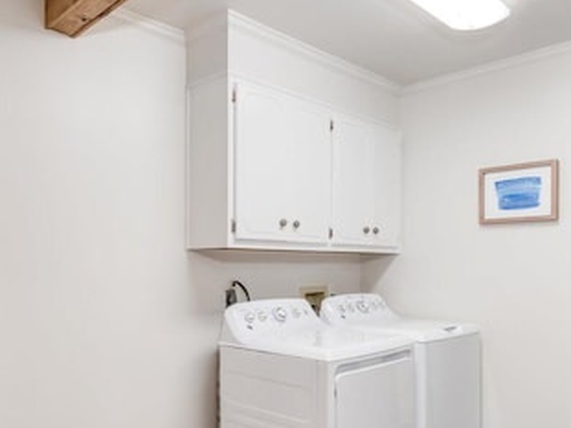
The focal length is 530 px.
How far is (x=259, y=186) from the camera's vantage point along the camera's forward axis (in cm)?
256

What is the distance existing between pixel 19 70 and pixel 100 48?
400mm

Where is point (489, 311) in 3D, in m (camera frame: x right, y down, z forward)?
(1.17, 0.58, 3.16)

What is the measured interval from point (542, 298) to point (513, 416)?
26.6 inches

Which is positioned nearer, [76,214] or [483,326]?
[76,214]

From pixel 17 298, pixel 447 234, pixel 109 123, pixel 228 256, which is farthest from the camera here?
pixel 447 234

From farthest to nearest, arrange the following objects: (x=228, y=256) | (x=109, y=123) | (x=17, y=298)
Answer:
(x=228, y=256) > (x=109, y=123) > (x=17, y=298)

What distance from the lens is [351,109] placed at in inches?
126

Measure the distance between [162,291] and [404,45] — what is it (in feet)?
5.91

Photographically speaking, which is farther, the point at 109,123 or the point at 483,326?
the point at 483,326

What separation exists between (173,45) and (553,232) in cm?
221

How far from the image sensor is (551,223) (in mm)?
2993

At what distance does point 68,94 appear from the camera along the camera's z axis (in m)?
2.21

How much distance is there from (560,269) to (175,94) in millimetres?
2201

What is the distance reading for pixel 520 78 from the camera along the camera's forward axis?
10.4ft

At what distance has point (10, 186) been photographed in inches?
78.1

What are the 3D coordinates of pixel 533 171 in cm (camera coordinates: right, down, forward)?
(132, -21, 306)

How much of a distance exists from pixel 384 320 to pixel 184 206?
4.60 feet

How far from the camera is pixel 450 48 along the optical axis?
3.04m

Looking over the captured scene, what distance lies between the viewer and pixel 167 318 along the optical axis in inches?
98.6

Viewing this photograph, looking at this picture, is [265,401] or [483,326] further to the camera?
[483,326]

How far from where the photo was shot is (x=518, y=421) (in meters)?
2.96

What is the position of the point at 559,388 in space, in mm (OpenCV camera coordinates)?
(1429, 934, 2870)
